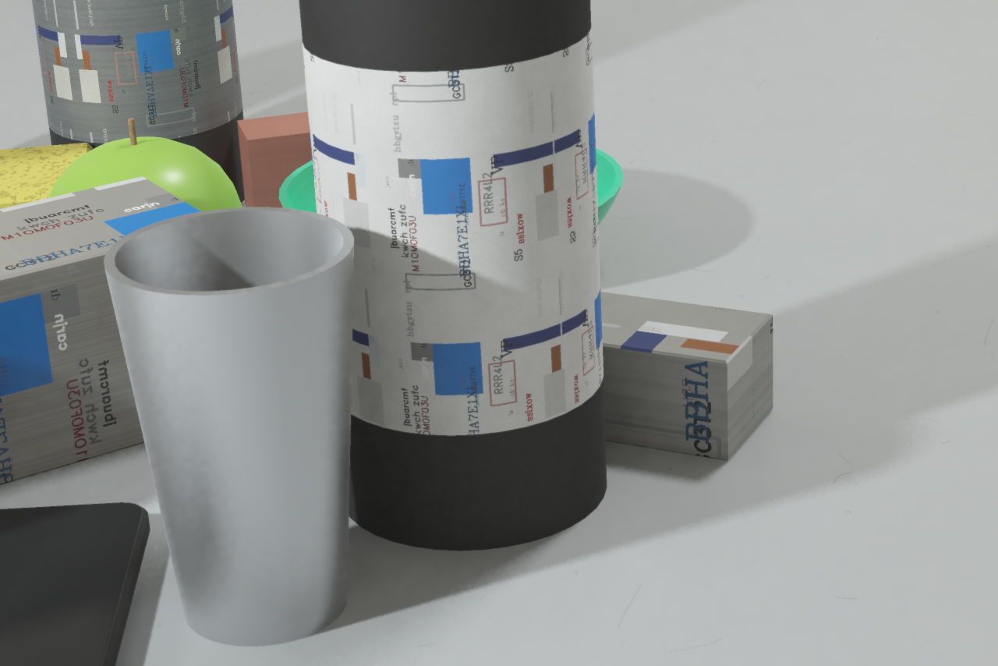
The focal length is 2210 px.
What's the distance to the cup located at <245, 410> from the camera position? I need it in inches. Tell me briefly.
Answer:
Approximately 24.0 in.
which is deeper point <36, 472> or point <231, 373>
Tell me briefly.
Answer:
Point <36, 472>, by depth.
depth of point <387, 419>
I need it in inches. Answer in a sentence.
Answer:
The depth is 26.9 in.
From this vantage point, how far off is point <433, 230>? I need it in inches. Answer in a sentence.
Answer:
It's roughly 25.7 in from the lens.
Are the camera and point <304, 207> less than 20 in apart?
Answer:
no
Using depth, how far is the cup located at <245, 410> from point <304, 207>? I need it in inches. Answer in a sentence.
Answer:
I get 12.5 in.
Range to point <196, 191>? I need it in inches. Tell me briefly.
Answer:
Depth: 33.2 in.
